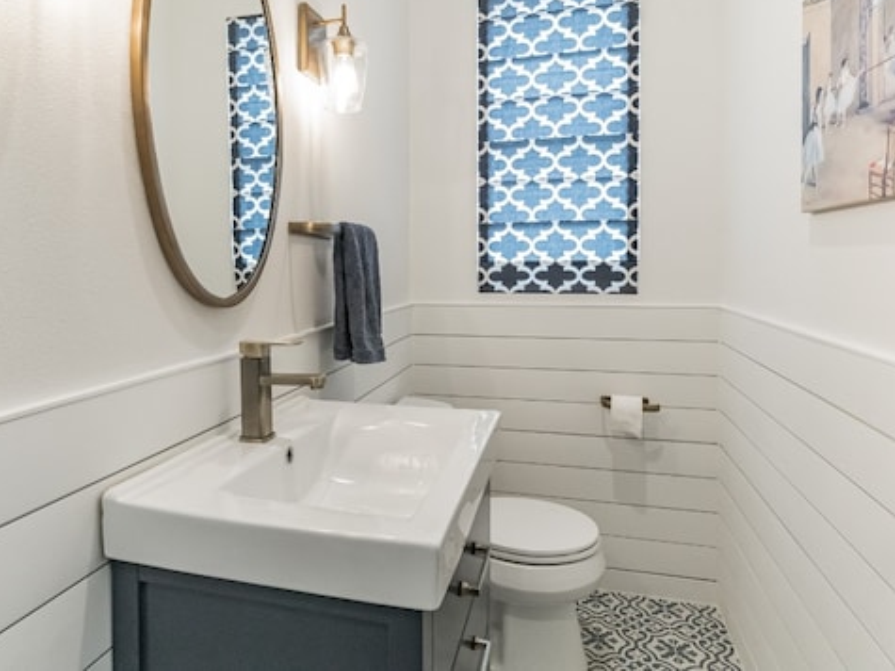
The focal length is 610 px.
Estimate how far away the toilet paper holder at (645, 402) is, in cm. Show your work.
Edge pixels: (599, 402), (661, 406)
Actual size: about 23.4 cm
Apparent size = sqrt((661 - 599)^2 + (406 - 402)^2) = 62 px
Distance = focal length * actual size / apparent size = 610 * 23.4 / 62 = 230.2 cm
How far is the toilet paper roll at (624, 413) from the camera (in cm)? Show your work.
Edge pixels: (628, 395), (628, 436)
Actual size: about 15.5 cm
Apparent size = 436 - 395 = 41 px
Distance = focal length * actual size / apparent size = 610 * 15.5 / 41 = 230.6 cm
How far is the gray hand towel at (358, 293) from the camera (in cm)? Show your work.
Edge pixels: (357, 223), (358, 364)
Actual size: about 39.0 cm
Apparent size = sqrt((358 - 357)^2 + (364 - 223)^2) = 141 px
Distance = focal length * actual size / apparent size = 610 * 39.0 / 141 = 168.7 cm
